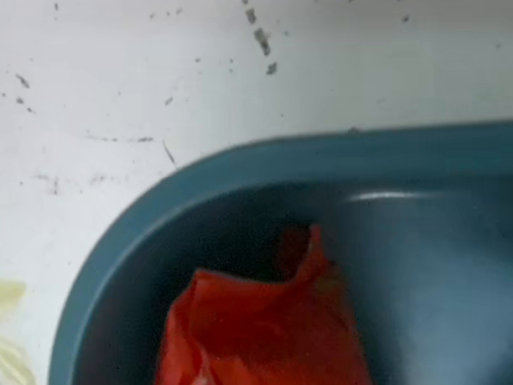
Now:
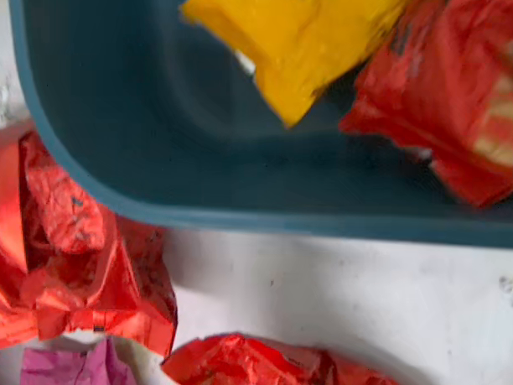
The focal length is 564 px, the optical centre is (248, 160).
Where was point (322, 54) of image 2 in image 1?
out of view
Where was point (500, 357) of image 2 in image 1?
out of view
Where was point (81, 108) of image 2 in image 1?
out of view
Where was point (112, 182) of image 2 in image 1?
out of view
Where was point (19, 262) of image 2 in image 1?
out of view
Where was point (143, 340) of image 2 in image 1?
out of view
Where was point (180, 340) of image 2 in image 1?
out of view
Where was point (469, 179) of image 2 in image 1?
out of view
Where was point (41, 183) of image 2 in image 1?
out of view
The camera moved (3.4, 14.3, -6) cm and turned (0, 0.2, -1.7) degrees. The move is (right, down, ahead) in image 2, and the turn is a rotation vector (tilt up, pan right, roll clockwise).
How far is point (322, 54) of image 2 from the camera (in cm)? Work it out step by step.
In image 1: out of view, so can't triangulate
Estimated depth ≈ 16.6 cm
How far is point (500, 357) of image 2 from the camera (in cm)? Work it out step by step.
In image 1: out of view, so can't triangulate
Estimated depth ≈ 19.1 cm
